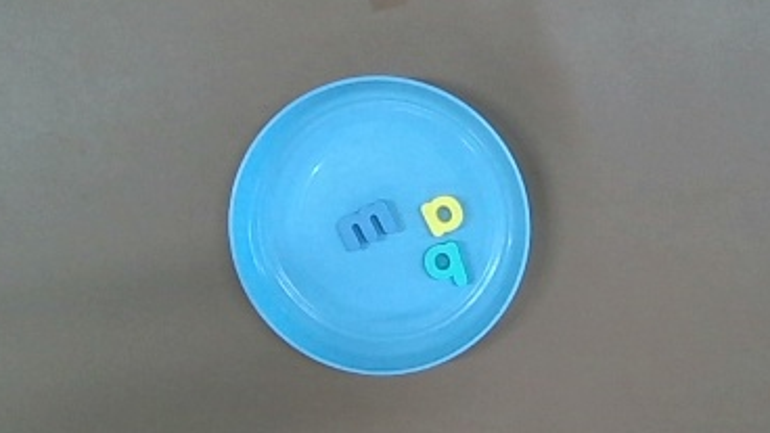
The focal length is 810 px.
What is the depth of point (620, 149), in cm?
54.5
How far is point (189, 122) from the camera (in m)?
0.55
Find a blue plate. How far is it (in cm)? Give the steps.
Position in the image: (381, 222)
Opposite edges: (274, 119), (487, 332)
Size in pixels = √((487 - 274)² + (332 - 119)²) = 301 px
Real size ≈ 19.8 cm
Distance = focal length × real size / size in pixels = 810 × 19.8 / 301 = 53.3 cm
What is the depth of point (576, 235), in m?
0.55
